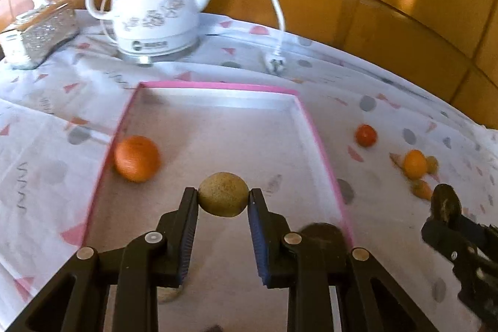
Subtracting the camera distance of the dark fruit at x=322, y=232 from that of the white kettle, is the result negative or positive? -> positive
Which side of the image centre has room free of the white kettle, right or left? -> right
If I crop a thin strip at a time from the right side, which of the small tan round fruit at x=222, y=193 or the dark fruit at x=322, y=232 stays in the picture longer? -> the small tan round fruit
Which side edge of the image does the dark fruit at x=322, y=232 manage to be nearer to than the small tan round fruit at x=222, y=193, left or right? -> right
